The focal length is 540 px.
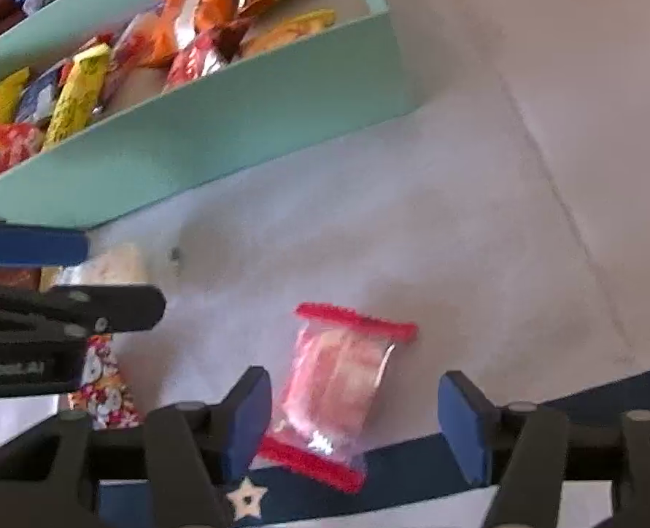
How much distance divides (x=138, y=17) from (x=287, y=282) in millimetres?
280

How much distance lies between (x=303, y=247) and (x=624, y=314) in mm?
129

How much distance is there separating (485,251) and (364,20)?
106mm

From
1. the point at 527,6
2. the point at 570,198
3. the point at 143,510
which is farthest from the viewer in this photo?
the point at 527,6

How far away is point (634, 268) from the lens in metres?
0.174

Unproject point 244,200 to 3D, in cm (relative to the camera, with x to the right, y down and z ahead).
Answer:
(-3.8, -3.0, 25.3)

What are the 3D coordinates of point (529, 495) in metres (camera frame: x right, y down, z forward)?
(0.027, 0.031, 0.063)

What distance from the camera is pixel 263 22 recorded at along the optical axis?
335 millimetres

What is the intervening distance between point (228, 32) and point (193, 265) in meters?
0.135

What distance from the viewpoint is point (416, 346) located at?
18.6 cm

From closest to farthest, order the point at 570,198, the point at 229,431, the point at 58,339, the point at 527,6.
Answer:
the point at 229,431, the point at 58,339, the point at 570,198, the point at 527,6

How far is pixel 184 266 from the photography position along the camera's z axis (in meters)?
0.243

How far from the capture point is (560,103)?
8.91 inches

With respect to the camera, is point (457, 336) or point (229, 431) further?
point (457, 336)

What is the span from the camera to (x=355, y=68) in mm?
226

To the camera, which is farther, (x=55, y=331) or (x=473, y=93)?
(x=473, y=93)

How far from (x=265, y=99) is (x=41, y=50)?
12.27 inches

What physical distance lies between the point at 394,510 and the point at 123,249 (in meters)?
0.154

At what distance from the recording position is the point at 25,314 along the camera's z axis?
0.146 metres

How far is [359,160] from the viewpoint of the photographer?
244 mm

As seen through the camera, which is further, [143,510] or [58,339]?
[143,510]

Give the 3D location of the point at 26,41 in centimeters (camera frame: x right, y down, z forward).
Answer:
(-26.8, -19.5, 40.0)

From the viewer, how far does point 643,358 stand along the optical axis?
0.156m
